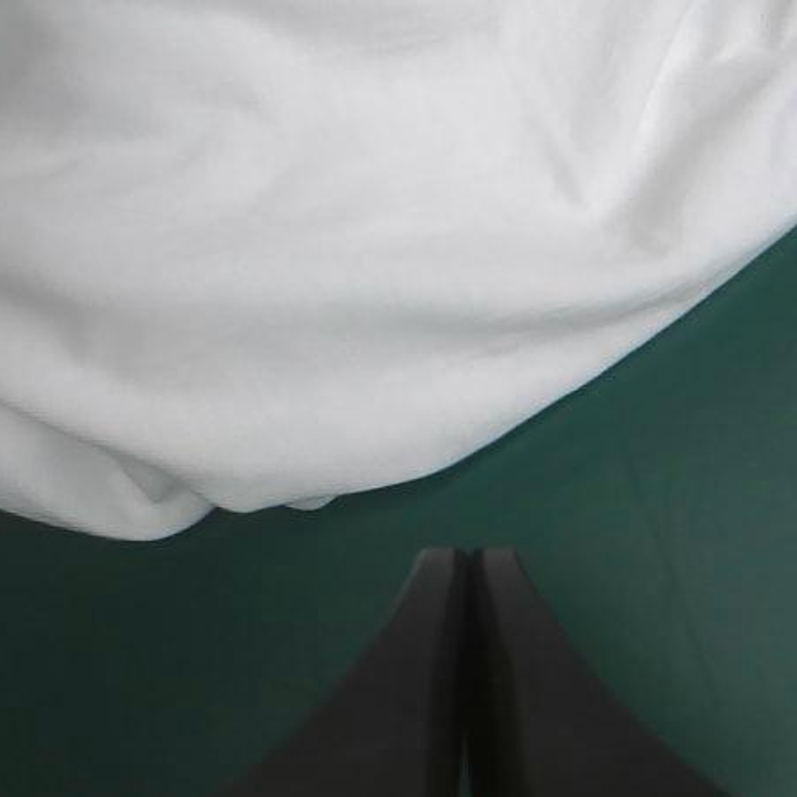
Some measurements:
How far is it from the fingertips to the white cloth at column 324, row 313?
approx 4.0in
